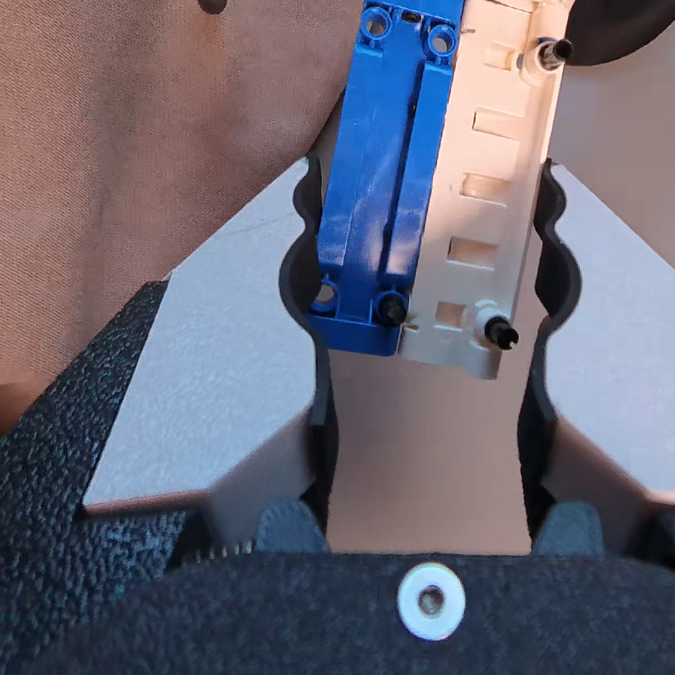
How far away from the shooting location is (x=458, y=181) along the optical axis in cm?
12.2

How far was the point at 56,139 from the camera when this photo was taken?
0.214m

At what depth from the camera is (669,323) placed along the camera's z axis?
0.078 metres

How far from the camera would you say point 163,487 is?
72mm

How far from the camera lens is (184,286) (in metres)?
0.097

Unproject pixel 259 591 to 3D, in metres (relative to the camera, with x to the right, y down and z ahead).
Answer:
(-0.006, 0.022, 0.058)

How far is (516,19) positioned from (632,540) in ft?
0.343

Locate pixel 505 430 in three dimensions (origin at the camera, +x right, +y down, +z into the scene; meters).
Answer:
(0.065, 0.034, 0.215)

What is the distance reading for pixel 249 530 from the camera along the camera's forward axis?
0.077m

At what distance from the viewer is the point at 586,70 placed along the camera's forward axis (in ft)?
0.773

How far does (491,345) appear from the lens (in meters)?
0.128

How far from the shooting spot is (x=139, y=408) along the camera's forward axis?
0.264 feet

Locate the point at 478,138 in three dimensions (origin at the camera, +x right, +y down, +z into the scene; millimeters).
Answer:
(33, -46, 119)
